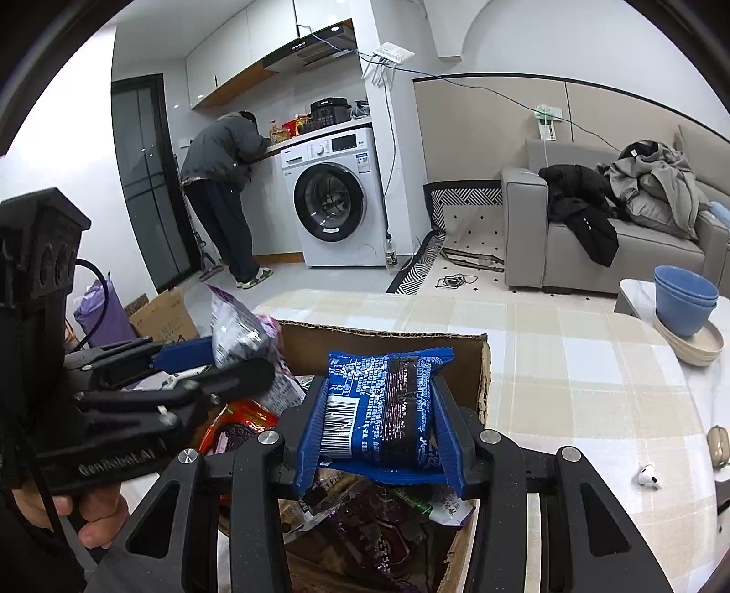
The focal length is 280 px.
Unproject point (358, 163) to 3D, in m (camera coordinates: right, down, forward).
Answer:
(-0.117, -0.962, 1.567)

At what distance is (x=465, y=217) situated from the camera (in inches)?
78.23

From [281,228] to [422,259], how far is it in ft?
3.912

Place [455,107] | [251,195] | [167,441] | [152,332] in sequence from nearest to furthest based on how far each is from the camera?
[167,441] < [152,332] < [455,107] < [251,195]

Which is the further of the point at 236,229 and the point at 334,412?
the point at 236,229

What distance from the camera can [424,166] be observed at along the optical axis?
1.897 metres

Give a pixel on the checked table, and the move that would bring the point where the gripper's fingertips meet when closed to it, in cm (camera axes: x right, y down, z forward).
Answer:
(570, 365), offset (23.2, 2.3, 14.7)

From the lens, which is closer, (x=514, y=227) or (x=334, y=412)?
(x=334, y=412)

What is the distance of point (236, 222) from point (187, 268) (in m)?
1.045

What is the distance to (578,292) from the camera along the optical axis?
120.6cm

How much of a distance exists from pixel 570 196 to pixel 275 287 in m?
2.020

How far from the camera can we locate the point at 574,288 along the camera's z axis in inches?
48.32

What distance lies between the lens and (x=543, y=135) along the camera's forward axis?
1.379m

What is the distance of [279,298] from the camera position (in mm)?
559

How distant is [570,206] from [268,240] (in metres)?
2.287

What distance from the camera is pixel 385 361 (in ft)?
0.415

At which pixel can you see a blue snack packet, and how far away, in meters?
[383, 406], 0.108 meters

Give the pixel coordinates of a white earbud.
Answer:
[646,475]

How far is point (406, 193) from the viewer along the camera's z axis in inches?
66.08

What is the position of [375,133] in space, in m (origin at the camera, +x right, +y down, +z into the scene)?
(-0.011, -1.139, 1.480)
